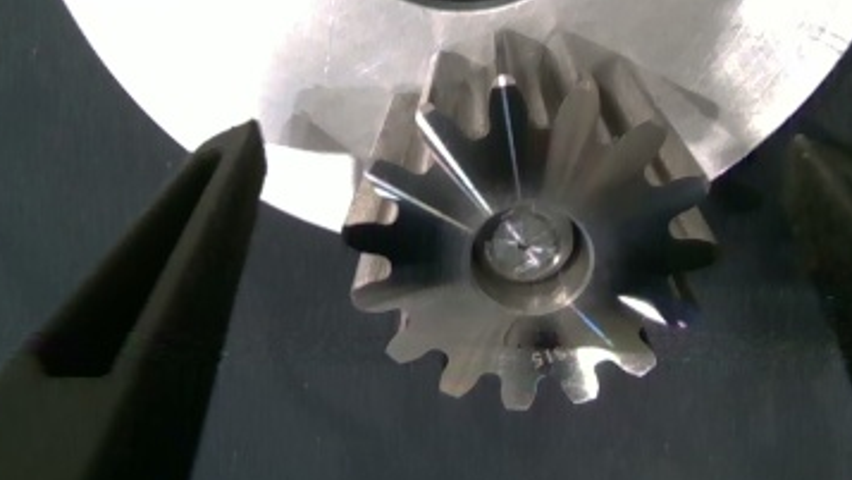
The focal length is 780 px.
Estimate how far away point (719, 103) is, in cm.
12.9
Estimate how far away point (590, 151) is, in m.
0.105
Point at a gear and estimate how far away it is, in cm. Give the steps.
Position in the image: (516, 211)
Edges: (367, 171), (674, 274)
Apparent span = √((674 − 367)² + (274 − 171)²) = 324 px
Real span ≈ 4.6 cm
Depth = focal length × real span / apparent span = 780 × 4.6 / 324 = 11.1 cm
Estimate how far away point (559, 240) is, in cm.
10.9
